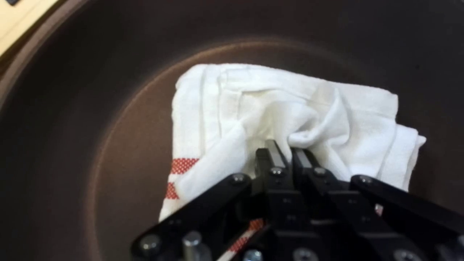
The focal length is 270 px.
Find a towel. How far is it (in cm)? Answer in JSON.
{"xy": [244, 104], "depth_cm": 15.8}
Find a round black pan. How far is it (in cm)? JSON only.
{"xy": [100, 63], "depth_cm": 17.0}
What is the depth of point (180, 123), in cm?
15.8
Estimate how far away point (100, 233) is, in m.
0.187
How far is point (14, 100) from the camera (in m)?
0.146
